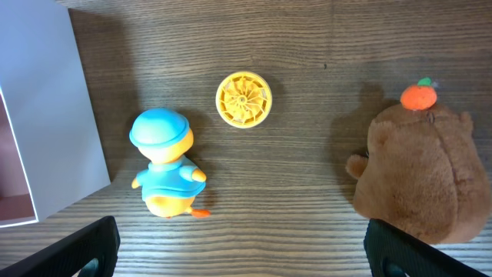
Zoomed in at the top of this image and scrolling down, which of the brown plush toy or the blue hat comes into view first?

the blue hat

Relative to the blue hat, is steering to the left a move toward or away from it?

toward

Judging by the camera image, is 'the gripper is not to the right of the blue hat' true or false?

false

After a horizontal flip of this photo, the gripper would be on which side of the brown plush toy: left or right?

right

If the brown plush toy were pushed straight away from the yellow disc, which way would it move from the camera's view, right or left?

right

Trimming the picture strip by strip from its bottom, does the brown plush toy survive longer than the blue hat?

no

